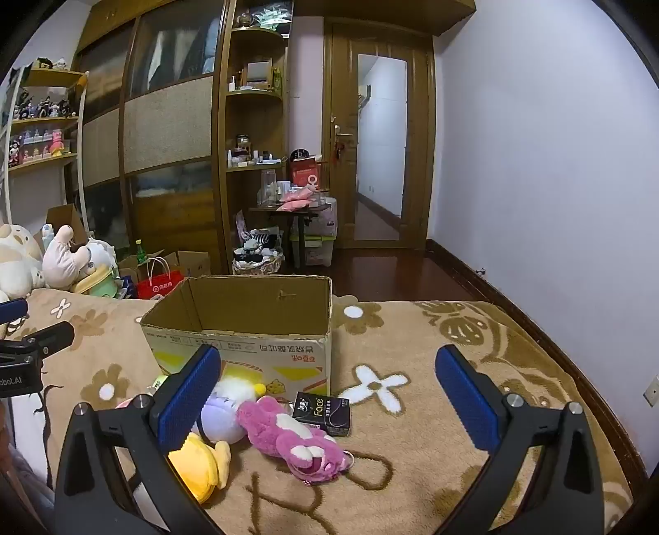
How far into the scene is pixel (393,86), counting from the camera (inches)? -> 61.0 in
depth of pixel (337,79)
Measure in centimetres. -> 148.0 cm
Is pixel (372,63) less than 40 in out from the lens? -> No
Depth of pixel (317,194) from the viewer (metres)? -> 1.222 m
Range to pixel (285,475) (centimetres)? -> 19.5 cm
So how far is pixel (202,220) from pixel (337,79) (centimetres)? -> 138.6 cm
